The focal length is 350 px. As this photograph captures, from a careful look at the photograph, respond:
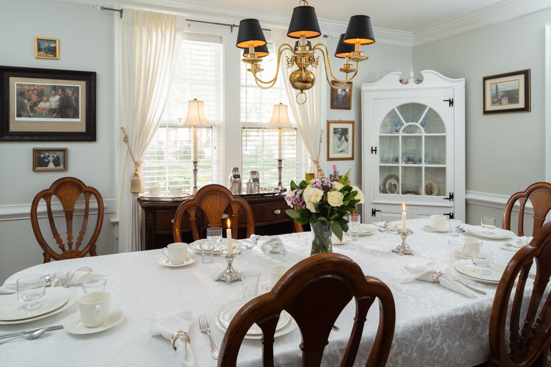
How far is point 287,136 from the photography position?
152 inches

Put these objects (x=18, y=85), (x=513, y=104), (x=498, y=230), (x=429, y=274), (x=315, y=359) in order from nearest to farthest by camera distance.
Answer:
(x=315, y=359) → (x=429, y=274) → (x=498, y=230) → (x=18, y=85) → (x=513, y=104)

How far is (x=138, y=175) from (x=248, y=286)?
7.78 ft

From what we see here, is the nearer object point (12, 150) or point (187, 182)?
point (12, 150)

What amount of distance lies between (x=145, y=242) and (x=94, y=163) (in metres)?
0.82

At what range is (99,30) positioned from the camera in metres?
3.01

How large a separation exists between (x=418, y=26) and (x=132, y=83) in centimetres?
318

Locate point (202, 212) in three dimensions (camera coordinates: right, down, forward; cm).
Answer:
(-62, 25, 299)

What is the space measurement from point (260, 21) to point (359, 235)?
2549 millimetres

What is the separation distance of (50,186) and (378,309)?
9.19 feet

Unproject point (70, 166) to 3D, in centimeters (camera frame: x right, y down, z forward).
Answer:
(-175, -15, 299)

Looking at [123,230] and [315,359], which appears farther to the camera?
[123,230]

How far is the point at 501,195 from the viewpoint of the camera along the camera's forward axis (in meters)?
3.43

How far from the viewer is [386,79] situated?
387 centimetres

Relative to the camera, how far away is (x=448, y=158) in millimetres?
3729

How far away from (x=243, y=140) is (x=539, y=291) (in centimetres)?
287

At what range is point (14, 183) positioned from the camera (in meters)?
2.83

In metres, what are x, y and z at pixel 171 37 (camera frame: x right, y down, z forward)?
(-0.95, -1.33, 3.20)

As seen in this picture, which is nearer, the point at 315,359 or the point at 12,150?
the point at 315,359

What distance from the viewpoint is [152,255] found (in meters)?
1.77

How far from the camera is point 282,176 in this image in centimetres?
379

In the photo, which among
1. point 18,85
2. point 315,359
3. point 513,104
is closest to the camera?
point 315,359

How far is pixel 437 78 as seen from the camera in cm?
373
